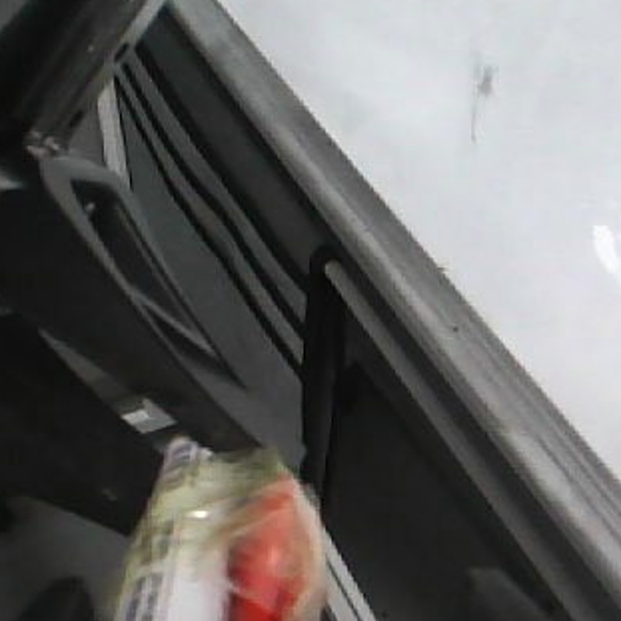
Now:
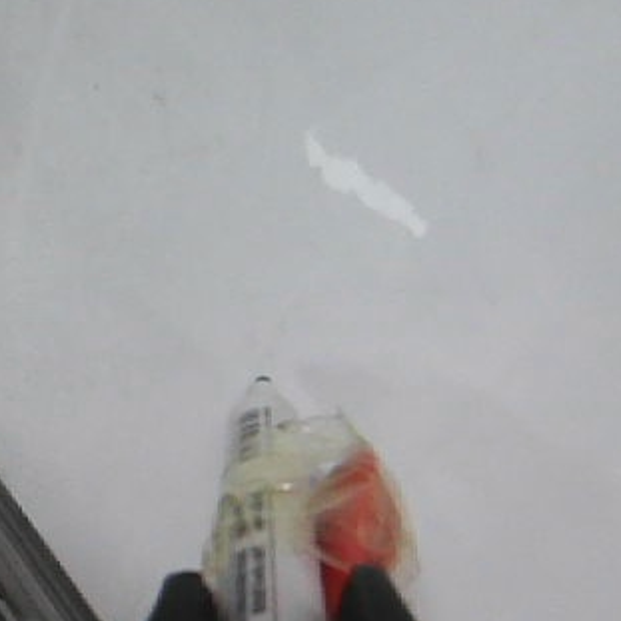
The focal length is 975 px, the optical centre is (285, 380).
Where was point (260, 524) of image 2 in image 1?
moved
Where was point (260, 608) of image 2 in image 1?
moved
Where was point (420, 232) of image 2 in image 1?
out of view
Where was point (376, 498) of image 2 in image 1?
moved
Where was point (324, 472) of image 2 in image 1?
moved
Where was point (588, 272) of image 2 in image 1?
out of view
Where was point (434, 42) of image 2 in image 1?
out of view
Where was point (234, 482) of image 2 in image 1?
moved
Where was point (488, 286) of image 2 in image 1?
out of view
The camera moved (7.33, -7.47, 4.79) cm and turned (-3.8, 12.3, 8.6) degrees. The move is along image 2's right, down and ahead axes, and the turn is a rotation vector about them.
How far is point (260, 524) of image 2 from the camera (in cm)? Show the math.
Match in image 1: it moved, so can't triangulate
Depth: about 11.9 cm
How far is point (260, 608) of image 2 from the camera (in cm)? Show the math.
Match in image 1: it moved, so can't triangulate
Depth: about 10.4 cm
